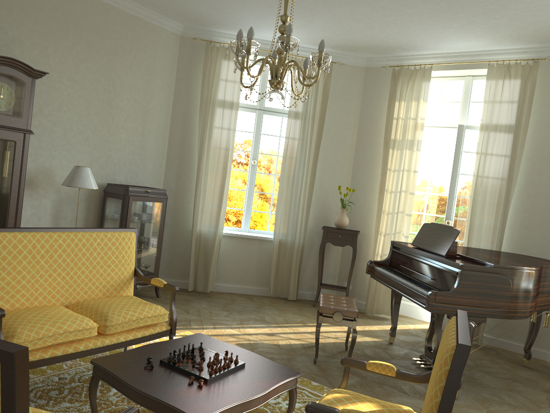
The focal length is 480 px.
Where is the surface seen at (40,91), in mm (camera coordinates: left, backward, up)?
(2526, -5132, 1236)

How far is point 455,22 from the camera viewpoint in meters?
5.17

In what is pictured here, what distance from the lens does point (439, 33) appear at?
5.53 m

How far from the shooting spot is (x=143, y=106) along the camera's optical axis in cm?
622

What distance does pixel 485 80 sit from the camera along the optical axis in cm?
630

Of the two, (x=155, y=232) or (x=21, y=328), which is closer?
(x=21, y=328)

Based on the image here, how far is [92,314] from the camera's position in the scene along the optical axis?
3370mm

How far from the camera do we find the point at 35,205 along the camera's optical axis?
17.2 ft

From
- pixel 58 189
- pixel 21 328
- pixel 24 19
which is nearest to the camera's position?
pixel 21 328

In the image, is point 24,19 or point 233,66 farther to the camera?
point 233,66

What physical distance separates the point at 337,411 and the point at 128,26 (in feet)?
17.7

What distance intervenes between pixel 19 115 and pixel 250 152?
10.9ft

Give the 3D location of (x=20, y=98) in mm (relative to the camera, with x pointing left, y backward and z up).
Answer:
(2401, -4498, 1017)

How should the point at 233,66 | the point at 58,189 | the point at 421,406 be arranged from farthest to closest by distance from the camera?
the point at 233,66, the point at 58,189, the point at 421,406

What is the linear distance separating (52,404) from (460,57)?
5853 millimetres

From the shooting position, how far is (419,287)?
4.34 meters

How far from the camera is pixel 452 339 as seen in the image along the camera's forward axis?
1982 millimetres

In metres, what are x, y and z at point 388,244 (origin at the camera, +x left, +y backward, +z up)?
(-1.54, -6.49, -0.52)

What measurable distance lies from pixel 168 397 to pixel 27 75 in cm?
357

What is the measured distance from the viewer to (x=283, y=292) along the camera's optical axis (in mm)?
6875

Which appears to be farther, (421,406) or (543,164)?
(543,164)

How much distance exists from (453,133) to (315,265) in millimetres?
2678

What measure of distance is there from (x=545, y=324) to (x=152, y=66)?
5494 millimetres
